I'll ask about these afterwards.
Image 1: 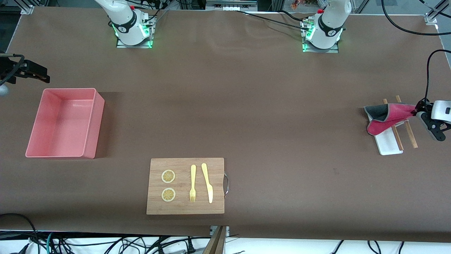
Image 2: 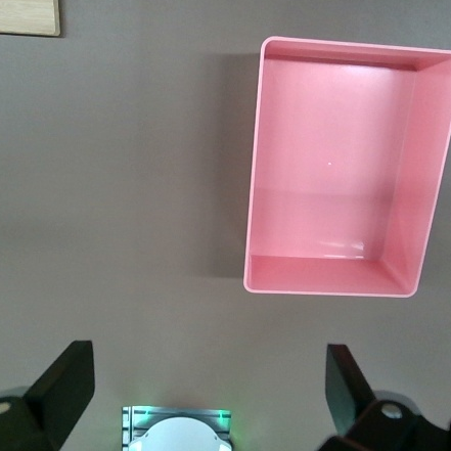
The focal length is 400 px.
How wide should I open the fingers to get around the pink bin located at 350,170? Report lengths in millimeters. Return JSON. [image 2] {"result_mm": 255}
